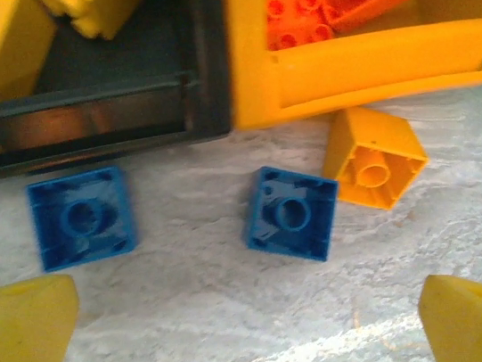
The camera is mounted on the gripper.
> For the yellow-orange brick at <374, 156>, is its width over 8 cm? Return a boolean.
False
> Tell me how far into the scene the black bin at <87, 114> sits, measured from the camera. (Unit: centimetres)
11 cm or so.
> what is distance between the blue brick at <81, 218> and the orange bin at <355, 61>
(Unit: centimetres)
Straight line: 11 cm.
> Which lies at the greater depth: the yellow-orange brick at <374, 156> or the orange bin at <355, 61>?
I'd go with the yellow-orange brick.
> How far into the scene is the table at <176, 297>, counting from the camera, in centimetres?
The table sits about 15 cm away.
